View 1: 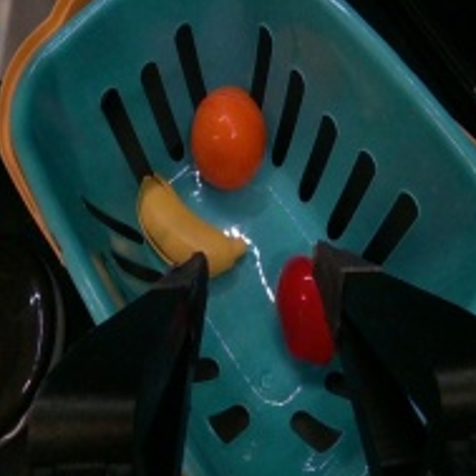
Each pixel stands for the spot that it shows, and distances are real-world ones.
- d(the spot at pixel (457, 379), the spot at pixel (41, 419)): 3.0 inches
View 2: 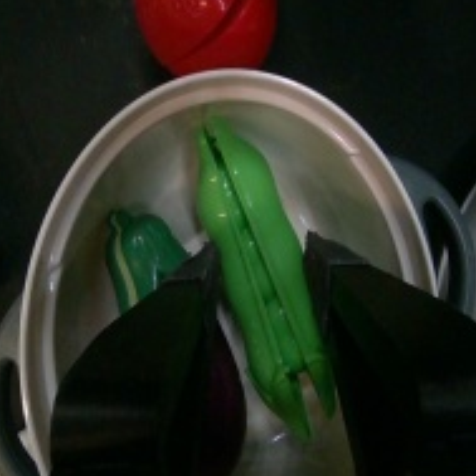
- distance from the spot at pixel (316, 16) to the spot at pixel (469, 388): 5.0 inches
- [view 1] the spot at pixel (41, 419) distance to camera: 2.8 inches
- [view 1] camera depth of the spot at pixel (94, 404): 2.8 inches
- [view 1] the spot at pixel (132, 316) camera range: 3.9 inches
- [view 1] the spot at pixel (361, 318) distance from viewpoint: 4.1 inches
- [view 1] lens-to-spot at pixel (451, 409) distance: 2.8 inches
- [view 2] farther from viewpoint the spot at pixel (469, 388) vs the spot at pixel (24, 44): The spot at pixel (24, 44)
